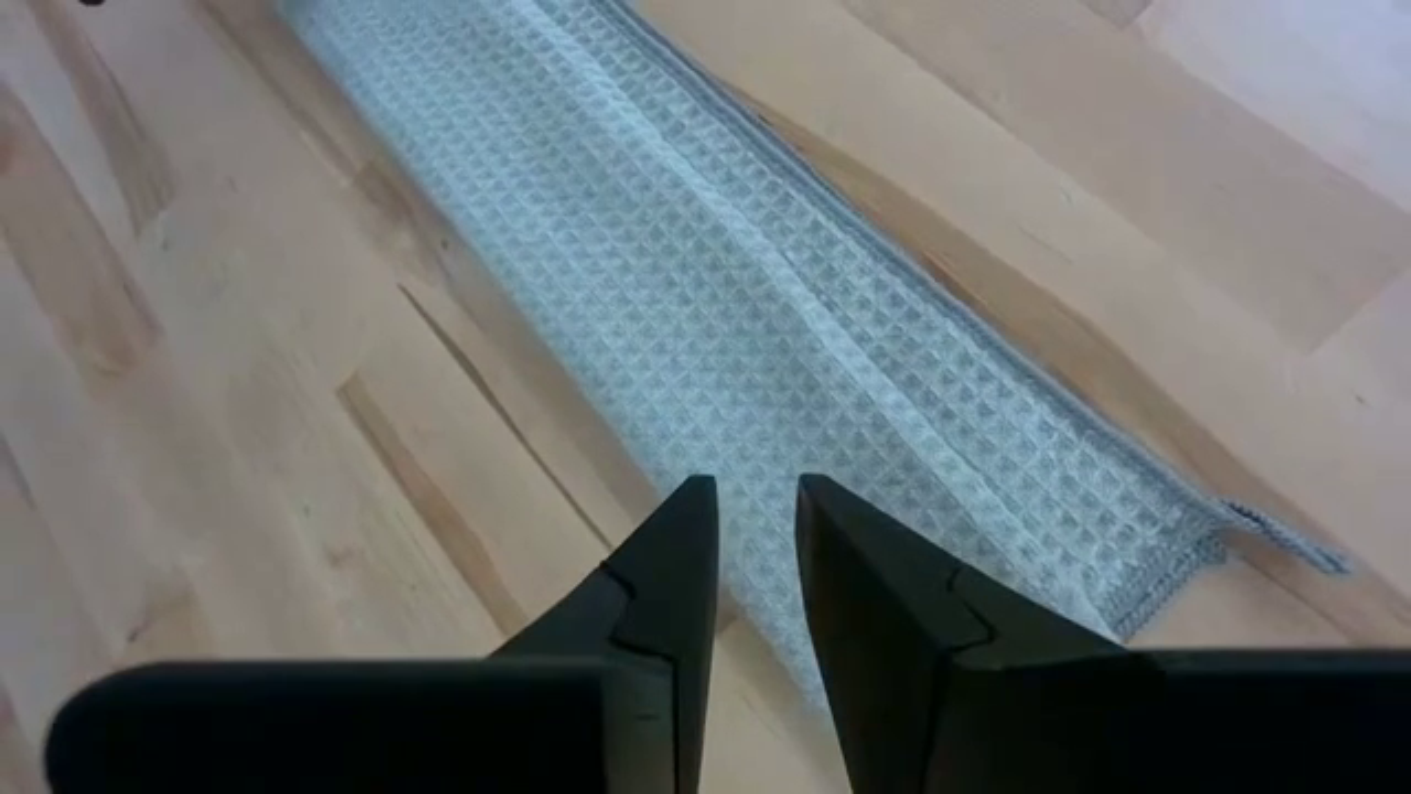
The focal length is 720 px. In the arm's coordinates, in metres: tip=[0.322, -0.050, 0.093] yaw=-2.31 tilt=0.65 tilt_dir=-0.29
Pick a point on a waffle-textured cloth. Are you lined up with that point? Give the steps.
Waffle-textured cloth: at (777, 356)
Spot straight below the gripper: (850, 532)
Offset right in the picture ≈ -0.020 m
Offset up in the picture ≈ 0.053 m
Picture right, in the arm's axes = (cos(yaw), sin(yaw)) = (cos(-2.31), sin(-2.31)) = (-0.674, -0.739)
Picture up, in the arm's axes = (-sin(yaw), cos(yaw)) = (0.739, -0.674)
Move = offset right · picture right + offset up · picture up = -0.020 · (-0.674, -0.739) + 0.053 · (0.739, -0.674) = (0.053, -0.021) m
New position = tip + move = (0.322, -0.050) + (0.053, -0.021) = (0.375, -0.071) m
Distance to move = √(0.053² + (-0.021)²) = 0.057 m
Lined up (within 0.02 m)? 0.057 ≥ 0.02, so no
